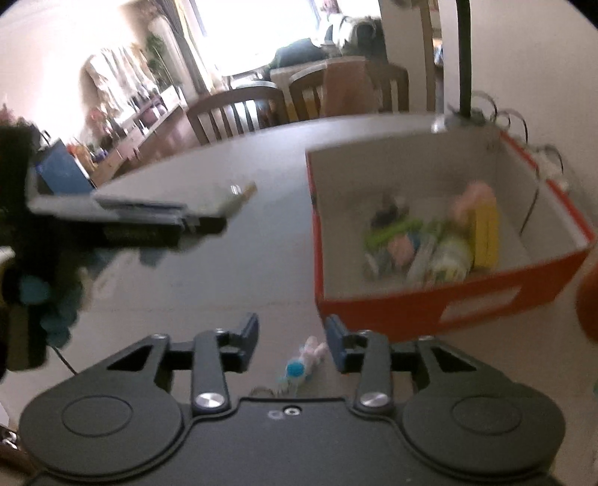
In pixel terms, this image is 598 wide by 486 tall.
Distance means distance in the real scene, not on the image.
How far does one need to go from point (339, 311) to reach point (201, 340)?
10.8cm

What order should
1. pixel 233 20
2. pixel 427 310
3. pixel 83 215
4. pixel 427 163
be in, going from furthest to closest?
pixel 233 20, pixel 427 163, pixel 427 310, pixel 83 215

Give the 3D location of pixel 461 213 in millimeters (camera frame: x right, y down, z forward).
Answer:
(195, -48, 278)

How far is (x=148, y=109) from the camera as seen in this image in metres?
3.073

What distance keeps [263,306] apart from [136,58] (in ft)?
14.611

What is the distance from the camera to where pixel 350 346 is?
3.78 inches

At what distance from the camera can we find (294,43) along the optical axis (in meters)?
1.732

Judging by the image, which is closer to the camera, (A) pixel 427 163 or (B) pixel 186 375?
(B) pixel 186 375

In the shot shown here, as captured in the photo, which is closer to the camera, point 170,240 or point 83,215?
point 83,215

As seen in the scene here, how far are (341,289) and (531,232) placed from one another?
0.250 metres

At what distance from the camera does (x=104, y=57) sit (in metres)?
2.226

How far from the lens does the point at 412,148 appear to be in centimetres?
30.2

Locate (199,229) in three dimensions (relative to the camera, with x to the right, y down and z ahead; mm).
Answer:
(-64, -18, 182)

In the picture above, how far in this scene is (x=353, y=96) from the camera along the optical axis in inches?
34.55

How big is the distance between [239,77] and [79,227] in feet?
11.608

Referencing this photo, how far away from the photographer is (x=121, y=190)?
0.650m

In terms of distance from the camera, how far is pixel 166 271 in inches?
15.54

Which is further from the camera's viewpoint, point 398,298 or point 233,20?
point 233,20

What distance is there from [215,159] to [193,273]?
1.061ft

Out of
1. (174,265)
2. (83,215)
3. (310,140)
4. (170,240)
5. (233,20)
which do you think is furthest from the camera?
(233,20)

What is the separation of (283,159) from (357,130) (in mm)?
169

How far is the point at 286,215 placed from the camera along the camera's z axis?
406 millimetres

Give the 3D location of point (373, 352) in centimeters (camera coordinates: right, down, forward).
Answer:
(2.5, 3.0, 8.0)
